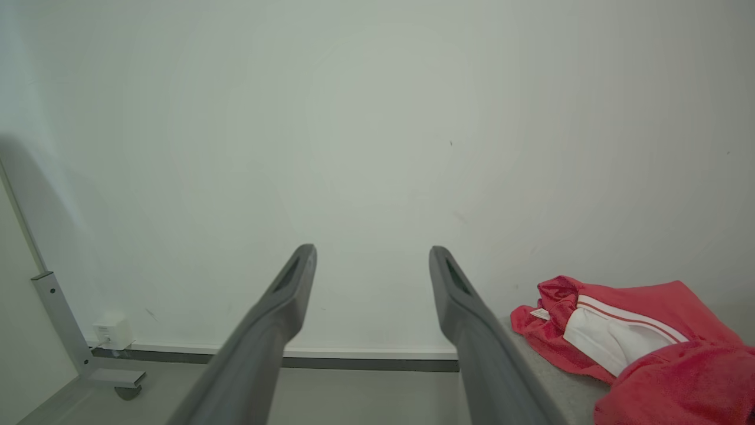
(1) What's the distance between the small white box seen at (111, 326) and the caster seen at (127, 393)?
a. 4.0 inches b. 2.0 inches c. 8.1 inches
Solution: c.
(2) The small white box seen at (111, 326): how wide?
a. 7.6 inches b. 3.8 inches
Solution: b.
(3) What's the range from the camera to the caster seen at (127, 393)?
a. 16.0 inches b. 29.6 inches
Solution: b.
